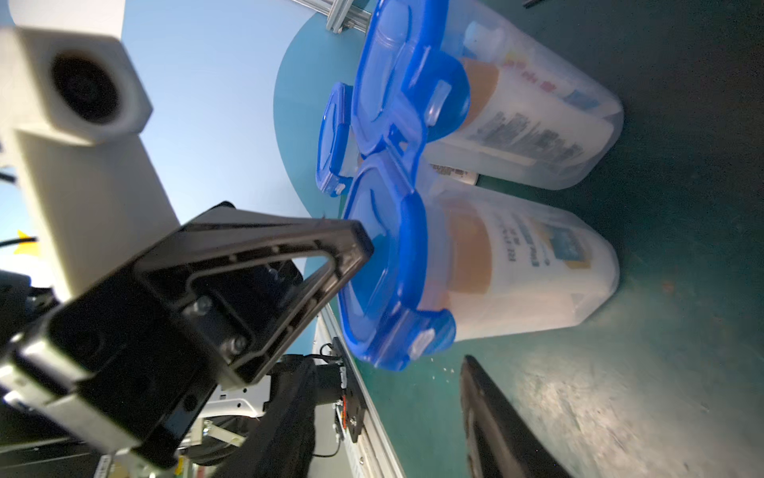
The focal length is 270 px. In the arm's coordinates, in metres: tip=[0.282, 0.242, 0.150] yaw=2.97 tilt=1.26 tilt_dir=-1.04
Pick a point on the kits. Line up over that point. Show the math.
Kits: pixel (516, 257)
Spot straight below the gripper: (608, 360)
Error right in the picture ≈ 0.017 m, after correcting for the viewing angle (in raw pixels, the point is left of the landing spot)
Error up in the picture ≈ 0.044 m
Picture right, in the arm's axes = (cos(yaw), sin(yaw)) = (cos(2.97), sin(2.97)) = (-0.985, 0.171)
Picture up, in the arm's axes = (-sin(yaw), cos(yaw)) = (-0.171, -0.985)
Move = error right × picture right + error up × picture up = 0.017 × (-0.985, 0.171) + 0.044 × (-0.171, -0.985) = (-0.024, -0.040) m
Target = tip + move = (0.282, 0.242) + (-0.024, -0.040) = (0.258, 0.202) m
Length of the move = √((-0.024)² + (-0.040)²) = 0.047 m
Lined up to begin with (within 0.02 m)? 0.047 ≥ 0.02, so no
